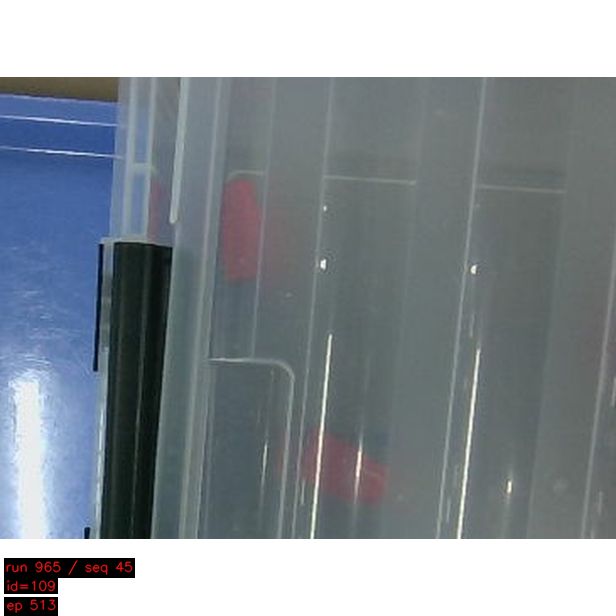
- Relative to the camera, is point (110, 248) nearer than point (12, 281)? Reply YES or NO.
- YES
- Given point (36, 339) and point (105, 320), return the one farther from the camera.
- point (36, 339)
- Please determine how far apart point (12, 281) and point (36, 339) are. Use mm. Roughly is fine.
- 39 millimeters
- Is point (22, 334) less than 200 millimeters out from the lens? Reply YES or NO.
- NO
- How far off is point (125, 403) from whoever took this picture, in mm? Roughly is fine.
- 311 millimeters
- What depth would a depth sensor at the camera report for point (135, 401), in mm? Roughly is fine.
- 312 millimeters
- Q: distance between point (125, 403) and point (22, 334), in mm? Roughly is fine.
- 194 millimeters
